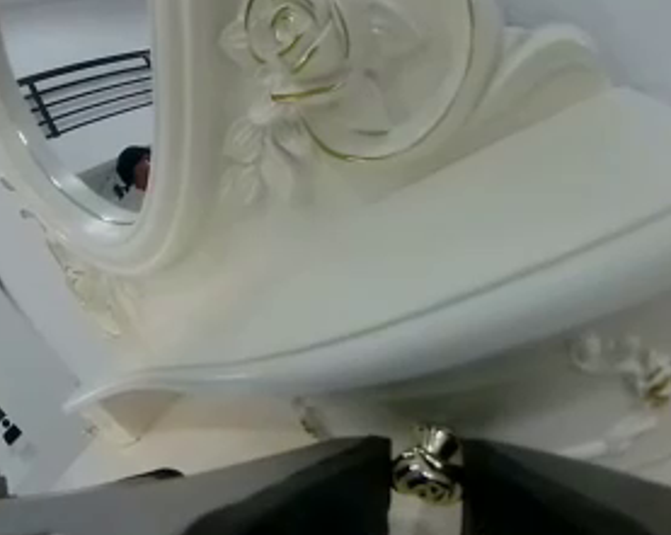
Q: How much more remote from the camera is the surface at (x=127, y=260) than the gilt round knob at pixel (x=427, y=468)?
A: 27.7 centimeters
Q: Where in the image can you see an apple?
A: apple not found
Q: Is it the case that the surface at (x=415, y=187) is closer to the camera than the surface at (x=475, y=354)?
A: no
